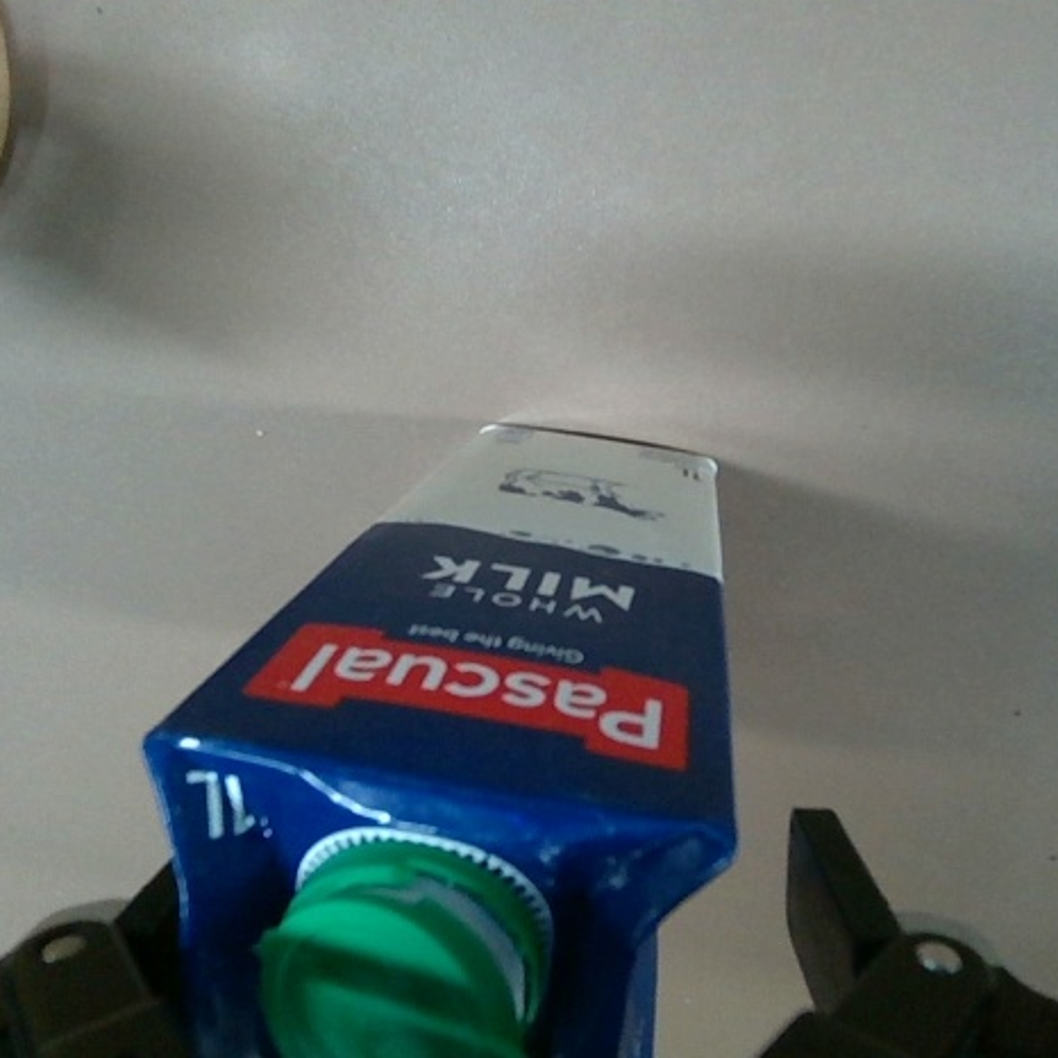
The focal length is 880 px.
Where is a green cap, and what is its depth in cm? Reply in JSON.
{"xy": [409, 945], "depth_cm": 9.1}
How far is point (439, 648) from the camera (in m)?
0.129
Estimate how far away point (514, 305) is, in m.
0.270
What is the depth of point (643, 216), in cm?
25.8
